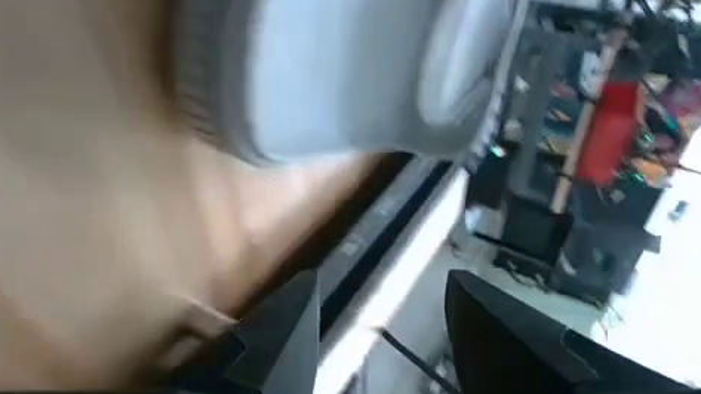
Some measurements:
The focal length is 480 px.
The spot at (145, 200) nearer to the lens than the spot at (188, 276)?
Yes.

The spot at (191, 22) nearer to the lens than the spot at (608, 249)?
Yes.

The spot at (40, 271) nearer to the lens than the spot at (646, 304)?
Yes.

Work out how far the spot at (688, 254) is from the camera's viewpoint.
It's 326.5 centimetres away.

